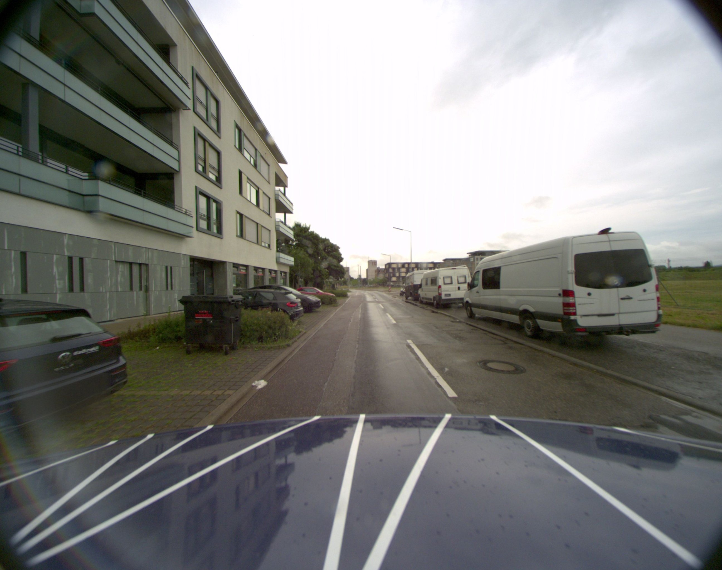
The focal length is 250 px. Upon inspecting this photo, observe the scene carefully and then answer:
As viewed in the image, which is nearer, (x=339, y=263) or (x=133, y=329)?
(x=133, y=329)

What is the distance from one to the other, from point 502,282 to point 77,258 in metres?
14.5

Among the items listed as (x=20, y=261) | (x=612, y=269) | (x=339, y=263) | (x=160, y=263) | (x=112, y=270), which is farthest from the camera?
(x=339, y=263)

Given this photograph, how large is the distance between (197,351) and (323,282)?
71.4 m

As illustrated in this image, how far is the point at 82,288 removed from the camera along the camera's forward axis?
894 cm

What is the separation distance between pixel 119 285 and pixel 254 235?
13657mm

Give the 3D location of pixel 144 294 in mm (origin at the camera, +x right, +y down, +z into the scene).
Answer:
(-9994, 324, 11642)

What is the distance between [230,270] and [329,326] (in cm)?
1222

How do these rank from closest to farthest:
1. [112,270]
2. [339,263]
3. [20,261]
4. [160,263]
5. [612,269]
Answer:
[612,269] < [20,261] < [112,270] < [160,263] < [339,263]

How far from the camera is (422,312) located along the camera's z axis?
49.6ft

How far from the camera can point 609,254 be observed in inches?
214

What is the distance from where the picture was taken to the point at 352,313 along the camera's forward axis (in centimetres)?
1448

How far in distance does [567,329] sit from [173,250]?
16491 millimetres

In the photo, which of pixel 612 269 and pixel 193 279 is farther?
pixel 193 279

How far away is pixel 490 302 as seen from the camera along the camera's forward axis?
9059mm

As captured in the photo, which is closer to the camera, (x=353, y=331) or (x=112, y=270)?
(x=353, y=331)

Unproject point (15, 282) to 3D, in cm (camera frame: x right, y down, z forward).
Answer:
(-991, -17, 724)

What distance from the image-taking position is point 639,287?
214 inches

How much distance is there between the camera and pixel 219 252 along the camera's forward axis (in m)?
17.4

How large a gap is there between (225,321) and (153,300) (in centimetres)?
921

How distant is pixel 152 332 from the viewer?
261 inches

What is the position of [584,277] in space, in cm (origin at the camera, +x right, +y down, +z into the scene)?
(475, -22, 542)

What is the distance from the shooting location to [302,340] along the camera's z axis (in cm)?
801
